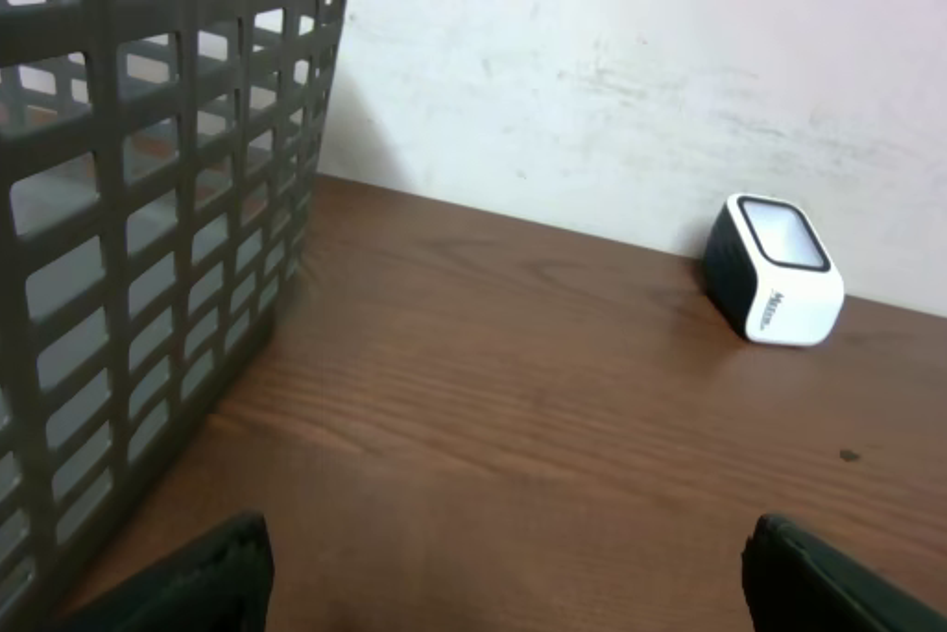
Input: To grasp the white barcode scanner at [772, 278], what opening width is needed? No need to be exact. Don't use digits.
Output: twelve centimetres
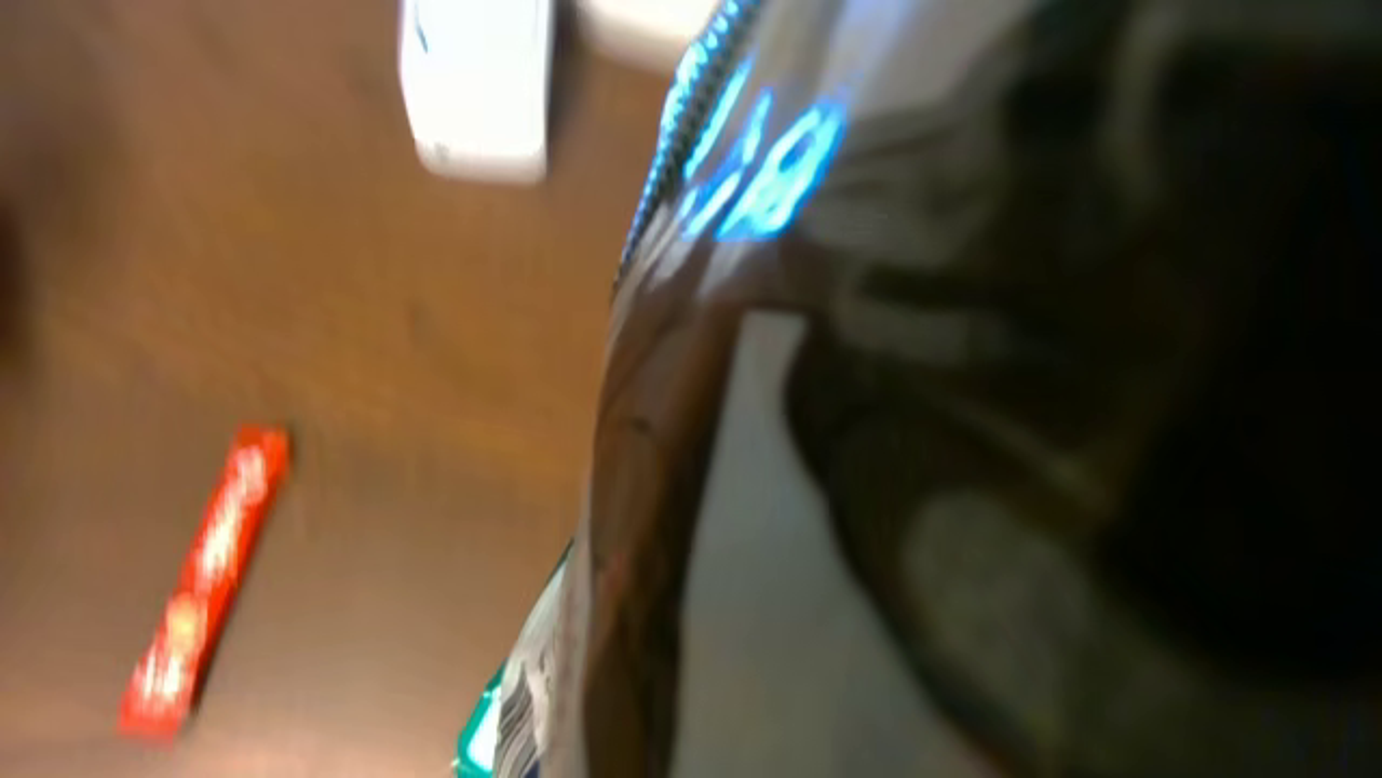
Input: To grasp the red sachet at [169, 671], what opening width is needed? No need to be exact. Don't use digits.
Output: three centimetres
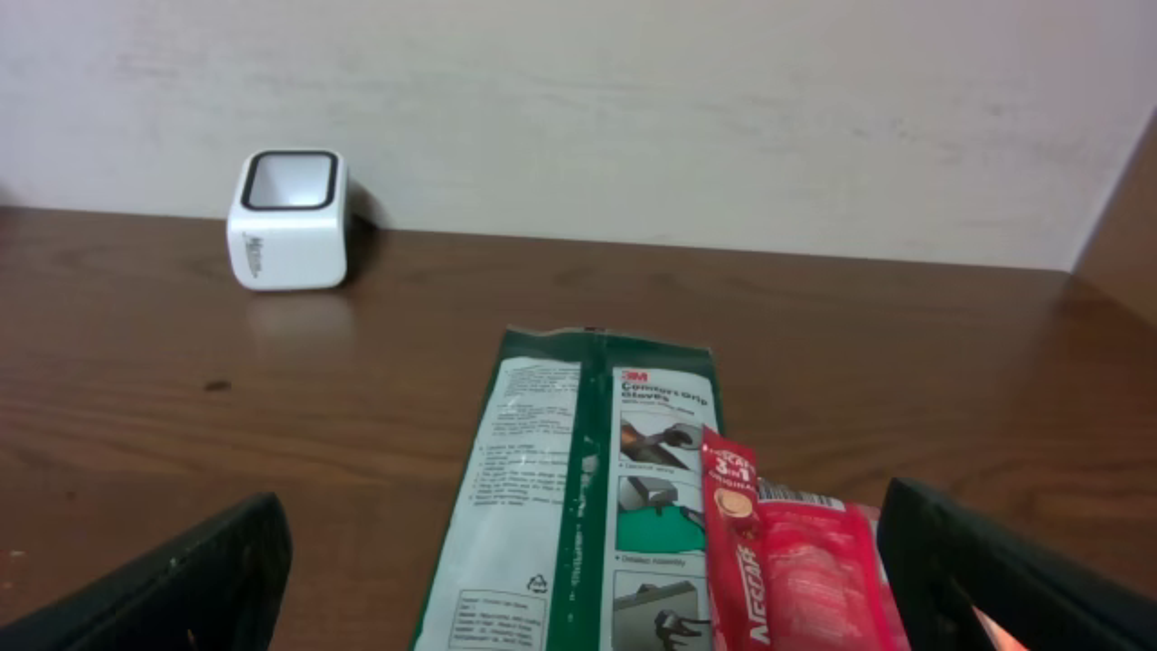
Input: To grasp the small white scanner at [286, 226], what opening width is needed? No need to be exact. Don't use digits.
Output: nine centimetres
